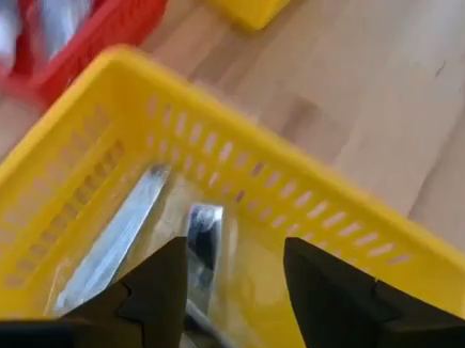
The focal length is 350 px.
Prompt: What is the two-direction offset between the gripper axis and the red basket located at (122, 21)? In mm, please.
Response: left: 47, up: 75

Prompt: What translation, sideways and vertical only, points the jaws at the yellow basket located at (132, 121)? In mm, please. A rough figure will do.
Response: left: 43, up: 35

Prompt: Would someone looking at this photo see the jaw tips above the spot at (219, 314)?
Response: yes

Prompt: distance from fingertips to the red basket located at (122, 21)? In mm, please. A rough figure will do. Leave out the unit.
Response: 113

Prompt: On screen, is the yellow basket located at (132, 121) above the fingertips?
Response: yes

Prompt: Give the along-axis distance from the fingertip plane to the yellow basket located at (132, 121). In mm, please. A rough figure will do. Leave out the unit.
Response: 54

